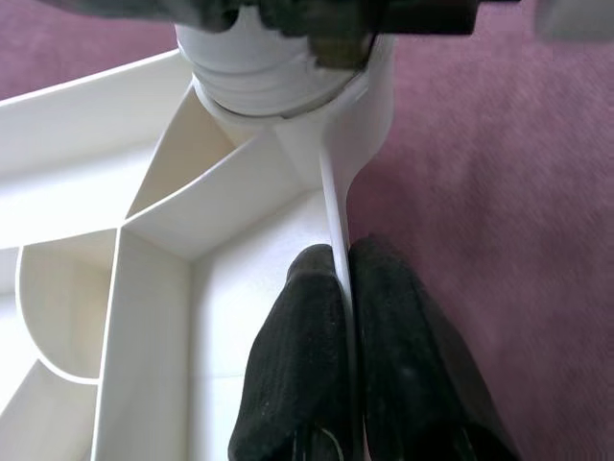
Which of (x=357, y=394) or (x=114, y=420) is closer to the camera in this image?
(x=357, y=394)

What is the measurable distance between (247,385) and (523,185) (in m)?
0.14

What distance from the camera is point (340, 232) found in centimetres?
8.7

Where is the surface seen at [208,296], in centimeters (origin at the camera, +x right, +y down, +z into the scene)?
(-4.1, 2.7, 15.3)

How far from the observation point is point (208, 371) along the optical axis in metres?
0.14

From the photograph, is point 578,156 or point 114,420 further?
point 578,156

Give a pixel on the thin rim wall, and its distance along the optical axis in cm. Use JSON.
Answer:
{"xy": [331, 202], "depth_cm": 9.3}

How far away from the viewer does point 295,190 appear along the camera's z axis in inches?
5.59

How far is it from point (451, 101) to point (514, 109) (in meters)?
0.03

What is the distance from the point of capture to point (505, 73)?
0.19 meters

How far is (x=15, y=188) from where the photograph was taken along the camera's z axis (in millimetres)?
218

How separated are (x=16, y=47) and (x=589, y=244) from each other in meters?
0.43

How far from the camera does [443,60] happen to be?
199 mm

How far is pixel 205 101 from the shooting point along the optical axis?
11.0cm

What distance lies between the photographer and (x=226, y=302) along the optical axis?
0.15 m

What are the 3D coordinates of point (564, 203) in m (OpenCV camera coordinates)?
(0.097, -0.009, 0.151)

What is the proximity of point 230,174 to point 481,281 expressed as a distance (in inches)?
3.90

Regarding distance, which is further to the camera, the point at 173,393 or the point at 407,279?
the point at 173,393
